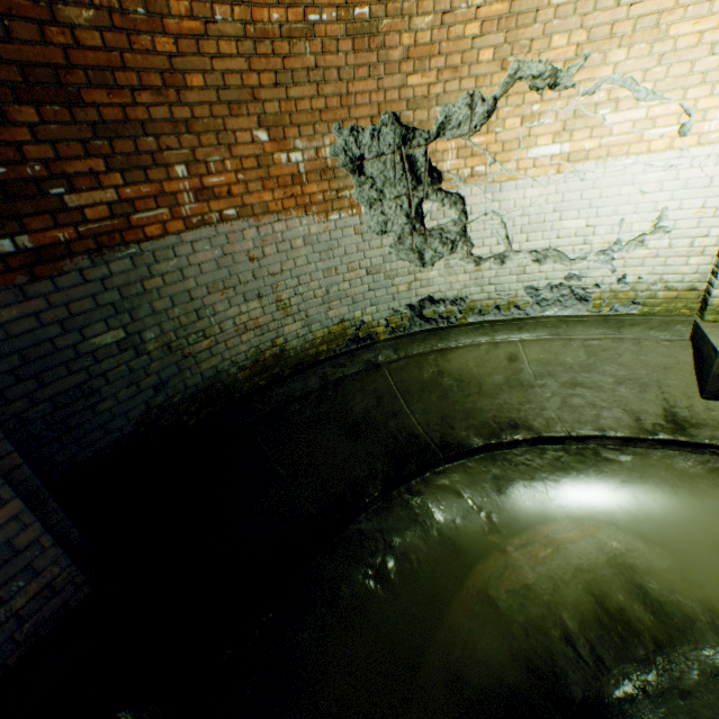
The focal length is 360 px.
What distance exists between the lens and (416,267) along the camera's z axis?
417 cm

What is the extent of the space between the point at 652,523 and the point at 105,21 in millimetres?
4933

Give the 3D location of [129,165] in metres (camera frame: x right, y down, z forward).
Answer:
(-1.61, -1.36, 2.54)

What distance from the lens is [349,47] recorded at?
9.75ft

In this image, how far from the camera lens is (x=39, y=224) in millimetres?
2255

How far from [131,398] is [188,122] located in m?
2.18

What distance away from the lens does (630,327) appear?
412 cm

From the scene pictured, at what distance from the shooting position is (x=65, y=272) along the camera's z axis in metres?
2.42

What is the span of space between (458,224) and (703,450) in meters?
3.11

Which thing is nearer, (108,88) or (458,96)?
(108,88)

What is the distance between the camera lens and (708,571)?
2357 mm

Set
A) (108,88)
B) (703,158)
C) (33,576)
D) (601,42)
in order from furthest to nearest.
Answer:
(703,158), (601,42), (108,88), (33,576)

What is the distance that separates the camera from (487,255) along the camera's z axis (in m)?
4.15

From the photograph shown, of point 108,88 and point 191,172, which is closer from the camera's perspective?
point 108,88

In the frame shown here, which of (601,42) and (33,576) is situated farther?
(601,42)

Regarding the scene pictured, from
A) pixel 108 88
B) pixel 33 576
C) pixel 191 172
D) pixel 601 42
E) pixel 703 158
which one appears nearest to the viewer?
pixel 33 576

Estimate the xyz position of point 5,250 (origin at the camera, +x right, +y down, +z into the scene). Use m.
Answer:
(-2.12, -0.65, 2.16)

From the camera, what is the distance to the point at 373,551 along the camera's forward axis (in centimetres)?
280

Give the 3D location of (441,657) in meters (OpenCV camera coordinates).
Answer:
(0.49, 1.78, 2.15)

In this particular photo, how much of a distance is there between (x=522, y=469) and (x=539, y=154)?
122 inches

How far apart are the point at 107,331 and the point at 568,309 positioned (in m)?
4.69

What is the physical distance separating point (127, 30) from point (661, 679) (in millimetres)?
4734

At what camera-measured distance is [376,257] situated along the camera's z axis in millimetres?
4001
